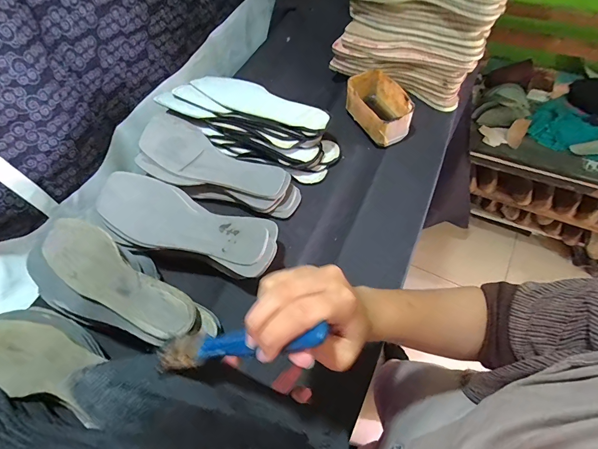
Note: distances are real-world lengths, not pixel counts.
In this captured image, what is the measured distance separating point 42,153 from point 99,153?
0.115m

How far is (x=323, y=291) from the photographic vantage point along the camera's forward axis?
8.92 inches

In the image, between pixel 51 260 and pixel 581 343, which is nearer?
pixel 581 343

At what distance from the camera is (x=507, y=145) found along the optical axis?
36.70 inches

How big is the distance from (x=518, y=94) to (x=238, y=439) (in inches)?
43.12

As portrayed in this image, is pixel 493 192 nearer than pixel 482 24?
No

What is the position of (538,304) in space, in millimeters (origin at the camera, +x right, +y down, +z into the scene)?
(218, 73, 310)

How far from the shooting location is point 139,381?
27.0 cm

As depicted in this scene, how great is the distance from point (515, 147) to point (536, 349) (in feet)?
2.624

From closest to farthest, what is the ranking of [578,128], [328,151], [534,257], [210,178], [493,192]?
[210,178], [328,151], [578,128], [493,192], [534,257]

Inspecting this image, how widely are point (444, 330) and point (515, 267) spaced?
150.7 cm

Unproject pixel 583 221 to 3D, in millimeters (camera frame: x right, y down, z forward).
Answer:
(885, -10, 1060)

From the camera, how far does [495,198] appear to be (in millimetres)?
1148

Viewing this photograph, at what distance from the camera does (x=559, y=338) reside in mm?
277

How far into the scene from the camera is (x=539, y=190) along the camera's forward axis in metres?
1.031

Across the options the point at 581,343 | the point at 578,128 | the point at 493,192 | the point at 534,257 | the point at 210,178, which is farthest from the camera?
the point at 534,257

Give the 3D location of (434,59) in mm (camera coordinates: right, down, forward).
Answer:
(242, -295, 607)

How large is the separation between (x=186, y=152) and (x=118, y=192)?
124mm

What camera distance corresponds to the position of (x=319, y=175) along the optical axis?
569 mm

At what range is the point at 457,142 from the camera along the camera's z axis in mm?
942

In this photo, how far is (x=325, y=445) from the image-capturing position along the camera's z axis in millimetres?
310

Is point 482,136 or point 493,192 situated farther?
point 493,192

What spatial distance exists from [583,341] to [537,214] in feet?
3.456
